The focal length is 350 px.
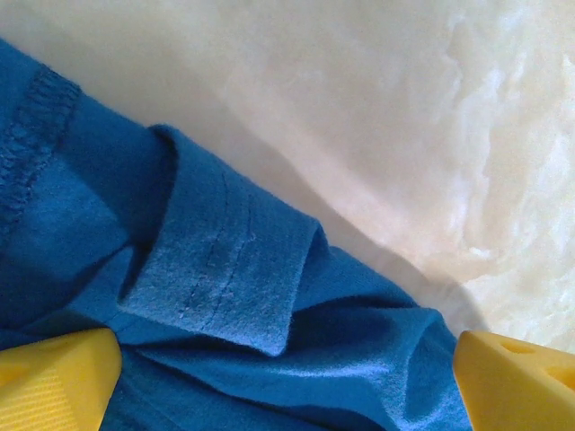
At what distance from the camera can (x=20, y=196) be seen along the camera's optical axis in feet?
0.22

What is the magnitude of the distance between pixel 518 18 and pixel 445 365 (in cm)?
12.0

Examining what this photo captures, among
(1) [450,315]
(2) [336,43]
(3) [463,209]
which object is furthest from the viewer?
(1) [450,315]

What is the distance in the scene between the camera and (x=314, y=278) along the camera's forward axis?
4.07 inches

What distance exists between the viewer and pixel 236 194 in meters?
0.08

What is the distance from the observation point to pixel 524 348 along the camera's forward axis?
79 mm

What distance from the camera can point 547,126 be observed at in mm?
138

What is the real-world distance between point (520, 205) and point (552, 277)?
6.1cm

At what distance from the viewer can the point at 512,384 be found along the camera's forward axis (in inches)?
2.83

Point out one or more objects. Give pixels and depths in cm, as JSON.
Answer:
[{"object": "turned-over stitched hem", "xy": [225, 278], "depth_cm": 7.6}]

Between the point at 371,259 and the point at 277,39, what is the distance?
7.7 centimetres

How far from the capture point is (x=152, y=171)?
0.07 meters

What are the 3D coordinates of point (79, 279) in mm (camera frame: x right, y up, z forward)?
(-45, -14, 78)

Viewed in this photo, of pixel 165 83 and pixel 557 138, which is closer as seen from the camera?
pixel 165 83

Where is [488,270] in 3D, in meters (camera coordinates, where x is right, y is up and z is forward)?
(0.091, -0.023, 0.155)

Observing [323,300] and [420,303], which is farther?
[420,303]

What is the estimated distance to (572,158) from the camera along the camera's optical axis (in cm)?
15.2

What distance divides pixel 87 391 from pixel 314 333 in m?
0.06
